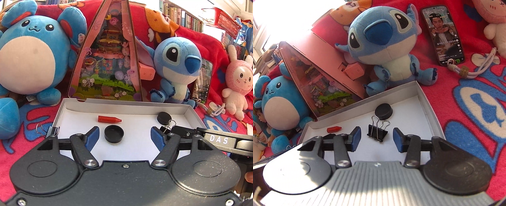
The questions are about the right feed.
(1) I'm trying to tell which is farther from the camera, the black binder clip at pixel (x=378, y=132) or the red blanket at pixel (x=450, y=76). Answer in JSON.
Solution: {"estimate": "red blanket"}
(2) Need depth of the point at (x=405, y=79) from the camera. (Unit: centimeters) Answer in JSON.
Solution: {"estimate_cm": 22.7}
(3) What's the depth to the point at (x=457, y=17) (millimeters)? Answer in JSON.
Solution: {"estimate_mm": 200}
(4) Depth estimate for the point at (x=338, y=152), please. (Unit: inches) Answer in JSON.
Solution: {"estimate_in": 2.7}
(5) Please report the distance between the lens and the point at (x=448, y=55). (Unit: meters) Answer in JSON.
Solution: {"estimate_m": 0.239}
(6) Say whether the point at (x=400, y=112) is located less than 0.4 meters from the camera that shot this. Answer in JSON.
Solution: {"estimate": true}
